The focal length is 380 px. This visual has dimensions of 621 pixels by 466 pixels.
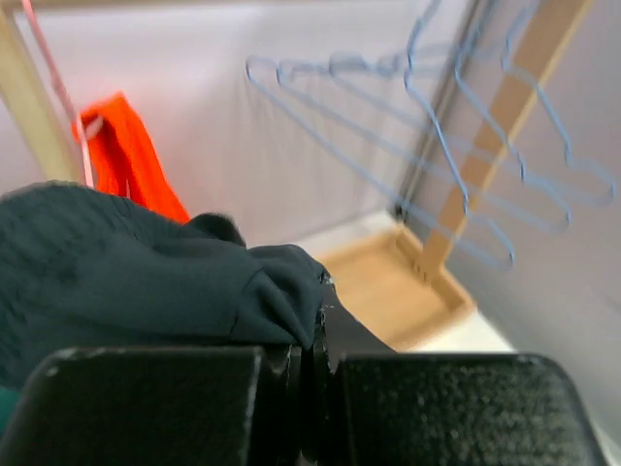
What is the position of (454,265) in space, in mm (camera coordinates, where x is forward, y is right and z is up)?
(866, 326, -68)

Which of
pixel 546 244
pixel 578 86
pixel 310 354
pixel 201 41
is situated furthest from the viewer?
pixel 546 244

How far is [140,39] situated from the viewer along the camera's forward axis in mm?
400

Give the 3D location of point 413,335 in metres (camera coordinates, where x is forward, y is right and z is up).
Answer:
(0.677, 0.181, -0.178)

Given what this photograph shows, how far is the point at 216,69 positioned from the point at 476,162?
390 mm

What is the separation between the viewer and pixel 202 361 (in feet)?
0.111

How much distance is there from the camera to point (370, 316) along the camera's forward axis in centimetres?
70.1

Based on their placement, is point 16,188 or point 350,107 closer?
point 16,188

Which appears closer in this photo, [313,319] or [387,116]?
[313,319]

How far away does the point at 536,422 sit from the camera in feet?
0.099

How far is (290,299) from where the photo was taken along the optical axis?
0.107m

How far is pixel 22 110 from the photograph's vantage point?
199mm

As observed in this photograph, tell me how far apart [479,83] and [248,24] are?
0.437 metres

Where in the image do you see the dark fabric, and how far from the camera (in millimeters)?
(146, 276), 107 millimeters

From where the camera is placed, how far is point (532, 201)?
66.3 centimetres

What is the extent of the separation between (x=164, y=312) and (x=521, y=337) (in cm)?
80.6

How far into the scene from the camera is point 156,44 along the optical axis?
411 millimetres

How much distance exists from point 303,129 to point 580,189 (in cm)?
44.8
